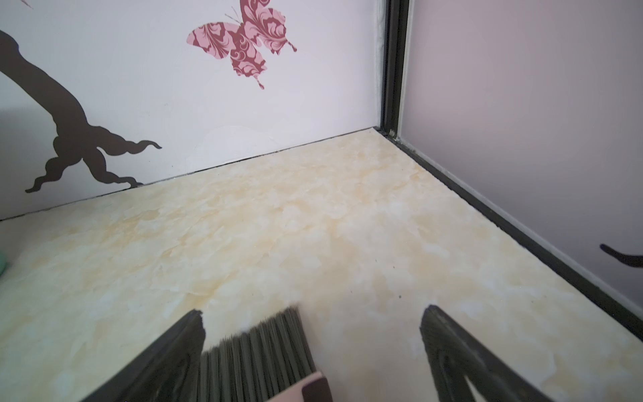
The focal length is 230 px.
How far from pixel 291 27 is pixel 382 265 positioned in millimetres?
414

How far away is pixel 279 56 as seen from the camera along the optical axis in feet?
1.415

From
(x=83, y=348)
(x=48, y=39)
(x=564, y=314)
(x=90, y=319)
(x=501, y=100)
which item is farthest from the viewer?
(x=48, y=39)

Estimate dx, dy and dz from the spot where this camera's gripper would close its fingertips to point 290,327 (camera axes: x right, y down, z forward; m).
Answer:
(-0.017, 0.055, 0.092)

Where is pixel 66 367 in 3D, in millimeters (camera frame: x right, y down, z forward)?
(-212, 144, 194)

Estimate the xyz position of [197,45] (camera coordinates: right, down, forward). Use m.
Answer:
(-0.200, -0.240, 0.395)

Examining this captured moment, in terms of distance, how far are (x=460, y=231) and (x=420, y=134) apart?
10.08 inches

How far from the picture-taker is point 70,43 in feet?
1.169

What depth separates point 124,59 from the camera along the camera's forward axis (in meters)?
0.381

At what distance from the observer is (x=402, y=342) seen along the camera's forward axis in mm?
174

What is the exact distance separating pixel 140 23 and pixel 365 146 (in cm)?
42.1

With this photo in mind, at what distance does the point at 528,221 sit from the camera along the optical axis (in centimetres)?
28.4

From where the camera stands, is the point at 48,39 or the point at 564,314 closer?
the point at 564,314

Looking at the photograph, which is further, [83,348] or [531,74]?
[531,74]

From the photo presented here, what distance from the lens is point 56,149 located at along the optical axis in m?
0.416

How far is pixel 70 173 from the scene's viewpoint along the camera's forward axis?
435mm

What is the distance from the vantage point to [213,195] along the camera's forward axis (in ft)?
1.214

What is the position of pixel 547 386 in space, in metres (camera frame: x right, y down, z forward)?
(0.151, 0.117, 0.144)

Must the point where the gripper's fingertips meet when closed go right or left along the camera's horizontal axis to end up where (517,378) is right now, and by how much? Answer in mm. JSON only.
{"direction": "right", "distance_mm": 54}

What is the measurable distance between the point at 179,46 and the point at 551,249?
1.982 feet

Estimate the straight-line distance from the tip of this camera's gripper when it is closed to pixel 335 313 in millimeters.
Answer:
117

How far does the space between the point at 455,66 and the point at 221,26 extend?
15.21 inches

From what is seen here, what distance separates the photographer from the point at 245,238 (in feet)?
0.929

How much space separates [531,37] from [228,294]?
0.400 m

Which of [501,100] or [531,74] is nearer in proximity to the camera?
[531,74]

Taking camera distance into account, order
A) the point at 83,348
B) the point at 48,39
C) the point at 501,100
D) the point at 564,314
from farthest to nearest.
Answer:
the point at 48,39
the point at 501,100
the point at 83,348
the point at 564,314

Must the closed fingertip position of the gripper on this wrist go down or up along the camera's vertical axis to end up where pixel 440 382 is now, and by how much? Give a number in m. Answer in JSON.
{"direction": "down", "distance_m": 0.017}
